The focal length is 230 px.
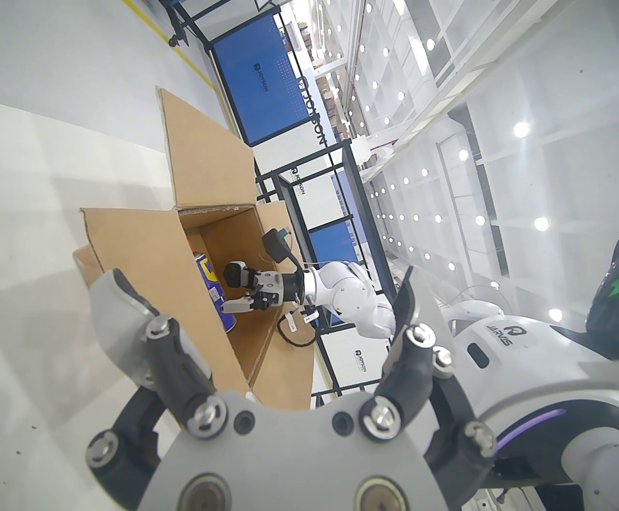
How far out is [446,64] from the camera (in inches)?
151.63

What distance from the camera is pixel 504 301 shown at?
4.495 m

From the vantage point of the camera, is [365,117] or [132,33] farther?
[365,117]

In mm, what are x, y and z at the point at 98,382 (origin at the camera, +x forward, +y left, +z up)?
(245, 222, -138)

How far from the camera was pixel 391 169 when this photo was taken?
20.724ft

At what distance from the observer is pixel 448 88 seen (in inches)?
151.81

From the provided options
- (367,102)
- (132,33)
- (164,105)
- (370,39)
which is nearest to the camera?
(164,105)

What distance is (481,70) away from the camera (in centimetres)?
366.1

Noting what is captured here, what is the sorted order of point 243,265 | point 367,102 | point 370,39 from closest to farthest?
point 243,265 → point 370,39 → point 367,102

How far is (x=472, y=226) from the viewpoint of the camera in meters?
4.742

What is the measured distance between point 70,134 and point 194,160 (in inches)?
8.62

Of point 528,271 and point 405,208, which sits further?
point 405,208

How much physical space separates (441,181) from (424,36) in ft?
8.981

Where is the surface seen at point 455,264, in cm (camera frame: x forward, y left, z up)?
(542.9, -383.0, -11.9)

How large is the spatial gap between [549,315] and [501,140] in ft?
10.669

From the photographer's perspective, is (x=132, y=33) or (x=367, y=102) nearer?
(x=132, y=33)

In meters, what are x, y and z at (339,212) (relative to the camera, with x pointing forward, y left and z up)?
(3.310, -0.625, 0.676)

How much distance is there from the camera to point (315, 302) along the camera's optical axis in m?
0.443

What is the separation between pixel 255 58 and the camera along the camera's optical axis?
9.884 feet

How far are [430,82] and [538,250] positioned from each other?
3631mm

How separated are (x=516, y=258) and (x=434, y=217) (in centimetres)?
186.9

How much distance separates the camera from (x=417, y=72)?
4.190 m

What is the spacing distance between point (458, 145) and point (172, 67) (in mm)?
5037
